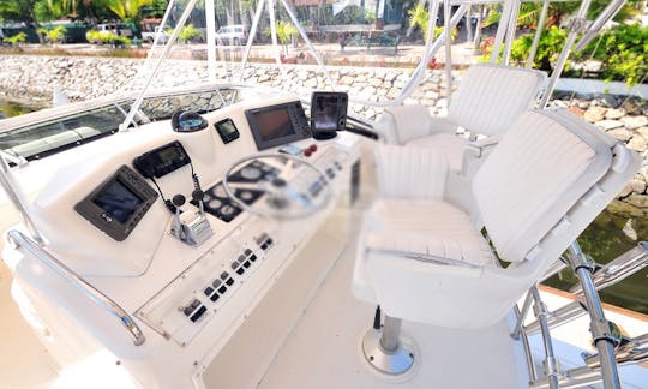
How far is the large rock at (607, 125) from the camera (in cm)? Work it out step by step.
Edge pixels: (594, 123), (623, 125)
True size ≈ 39.8 cm
Size in pixels = sqrt((623 - 594)^2 + (125 - 123)^2) = 29 px
Focal length ≈ 290 px
Distance from the camera = focal length * true size / size in pixels = 290 * 39.8 / 29 = 398.0 cm
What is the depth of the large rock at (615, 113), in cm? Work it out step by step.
Edge pixels: (605, 113), (626, 114)
True size ≈ 29.3 cm
Size in pixels = sqrt((626 - 605)^2 + (114 - 113)^2) = 21 px
Distance from the camera = focal length * true size / size in pixels = 290 * 29.3 / 21 = 404.6 cm
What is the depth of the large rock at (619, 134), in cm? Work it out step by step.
Edge pixels: (608, 129), (628, 140)
True size ≈ 31.2 cm
Size in pixels = sqrt((628 - 608)^2 + (140 - 129)^2) = 23 px
Distance from the camera = focal length * true size / size in pixels = 290 * 31.2 / 23 = 393.4 cm
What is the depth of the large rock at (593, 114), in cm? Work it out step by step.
Edge pixels: (582, 114), (605, 114)
True size ≈ 32.0 cm
Size in pixels = 605 - 582 = 23 px
Distance from the camera = focal length * true size / size in pixels = 290 * 32.0 / 23 = 403.5 cm
